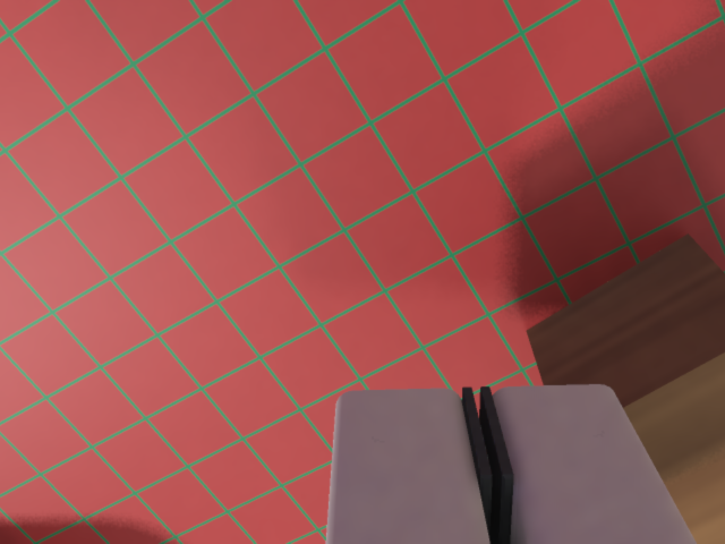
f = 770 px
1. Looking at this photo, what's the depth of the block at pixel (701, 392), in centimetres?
I'd say 8.4 cm.
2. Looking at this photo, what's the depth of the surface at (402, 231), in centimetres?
I'd say 10.5 cm.
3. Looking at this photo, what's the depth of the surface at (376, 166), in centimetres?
I'd say 10.2 cm.
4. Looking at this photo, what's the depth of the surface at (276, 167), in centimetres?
I'd say 10.2 cm.
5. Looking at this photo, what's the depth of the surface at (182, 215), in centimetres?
I'd say 10.6 cm.
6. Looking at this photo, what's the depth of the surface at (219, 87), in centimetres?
I'd say 9.8 cm.
